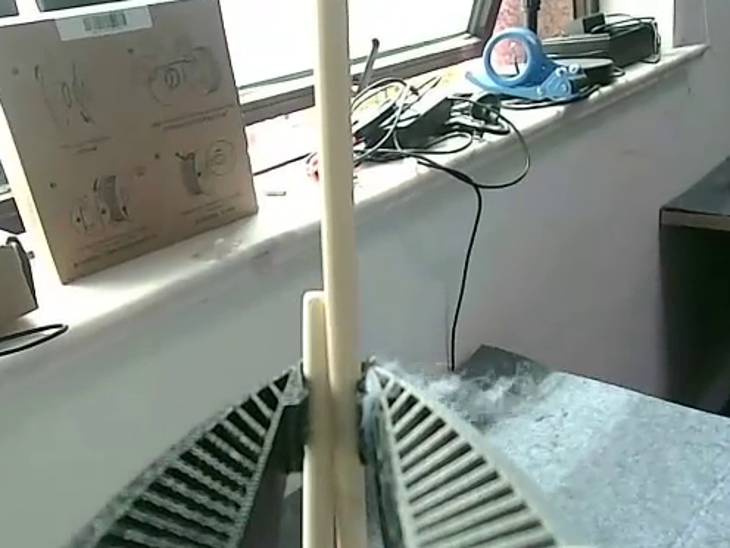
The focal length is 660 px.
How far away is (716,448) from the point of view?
2.010 feet

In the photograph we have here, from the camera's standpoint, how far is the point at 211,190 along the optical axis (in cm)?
56.3

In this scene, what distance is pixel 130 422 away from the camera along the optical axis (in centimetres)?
50.0

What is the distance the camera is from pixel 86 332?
17.30 inches

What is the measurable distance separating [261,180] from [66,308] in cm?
28.8

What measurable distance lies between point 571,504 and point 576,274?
49.1 centimetres

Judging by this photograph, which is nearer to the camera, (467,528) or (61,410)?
(467,528)

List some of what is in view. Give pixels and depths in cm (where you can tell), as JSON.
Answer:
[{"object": "cardboard box", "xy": [117, 125], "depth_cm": 50.0}, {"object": "white sill", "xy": [146, 295], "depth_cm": 47.0}, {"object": "blue tape roll", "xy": [524, 64], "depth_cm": 88.7}, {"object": "held chopsticks", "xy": [334, 146]}]

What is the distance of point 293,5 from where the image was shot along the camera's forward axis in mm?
1012

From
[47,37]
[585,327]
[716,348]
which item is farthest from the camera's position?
[716,348]

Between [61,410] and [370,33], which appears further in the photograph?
[370,33]

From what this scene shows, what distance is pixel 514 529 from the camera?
0.288ft

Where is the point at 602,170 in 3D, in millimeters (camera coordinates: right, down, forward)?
(355, -155, 1002)

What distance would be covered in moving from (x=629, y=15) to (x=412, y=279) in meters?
0.744

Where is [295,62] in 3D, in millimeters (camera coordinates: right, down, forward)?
(-109, -329, 1037)

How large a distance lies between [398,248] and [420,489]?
599mm

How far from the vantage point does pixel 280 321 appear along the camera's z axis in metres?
0.589

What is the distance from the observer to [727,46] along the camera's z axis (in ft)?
4.251
